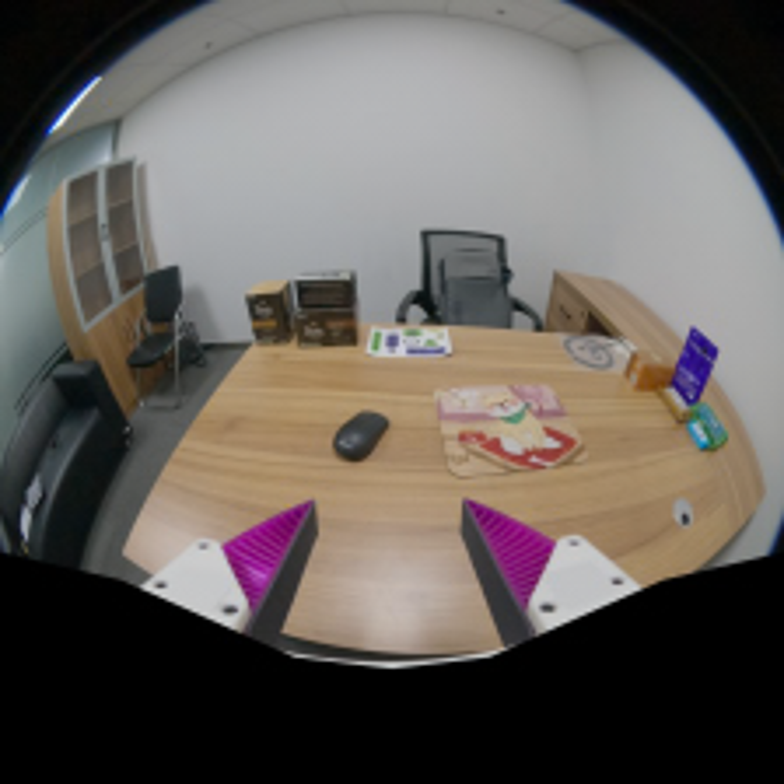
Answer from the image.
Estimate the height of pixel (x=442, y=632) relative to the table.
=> 0.0 centimetres
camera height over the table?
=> 37.6 centimetres
